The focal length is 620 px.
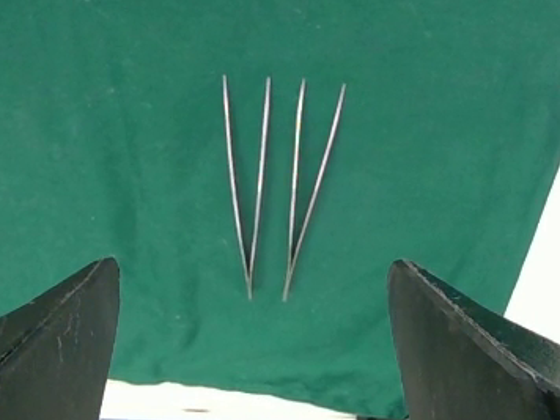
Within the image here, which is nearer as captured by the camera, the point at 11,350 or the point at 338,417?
the point at 11,350

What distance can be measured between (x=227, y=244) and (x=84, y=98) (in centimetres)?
10.0

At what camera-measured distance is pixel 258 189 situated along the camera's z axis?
28.0 centimetres

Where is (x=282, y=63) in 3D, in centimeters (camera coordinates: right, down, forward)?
(0.1, -5.6, 23.6)

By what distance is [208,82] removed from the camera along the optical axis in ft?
0.802

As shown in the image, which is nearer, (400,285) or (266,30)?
(400,285)

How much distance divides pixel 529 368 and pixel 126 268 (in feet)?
0.891

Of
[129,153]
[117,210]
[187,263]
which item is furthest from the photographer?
[187,263]

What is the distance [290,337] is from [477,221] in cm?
13.0

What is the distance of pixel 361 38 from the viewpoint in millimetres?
226

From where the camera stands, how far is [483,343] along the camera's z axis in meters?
0.092

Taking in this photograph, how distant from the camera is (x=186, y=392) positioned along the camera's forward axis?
0.412 meters

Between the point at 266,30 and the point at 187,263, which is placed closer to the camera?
the point at 266,30

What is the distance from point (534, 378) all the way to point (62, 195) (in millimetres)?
259

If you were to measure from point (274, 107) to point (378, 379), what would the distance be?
0.661ft

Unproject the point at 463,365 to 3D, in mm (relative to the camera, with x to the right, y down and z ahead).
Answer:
(28, 24, 96)

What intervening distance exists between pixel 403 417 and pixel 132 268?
0.653 ft

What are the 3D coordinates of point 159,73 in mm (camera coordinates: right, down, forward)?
(-48, -54, 243)

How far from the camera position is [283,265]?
1.034 feet

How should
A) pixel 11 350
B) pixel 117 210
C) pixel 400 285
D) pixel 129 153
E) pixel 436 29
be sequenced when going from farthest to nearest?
pixel 117 210 → pixel 129 153 → pixel 436 29 → pixel 400 285 → pixel 11 350

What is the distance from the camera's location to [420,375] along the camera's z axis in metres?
0.120

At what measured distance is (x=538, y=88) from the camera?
9.22 inches

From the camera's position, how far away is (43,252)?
0.326 metres
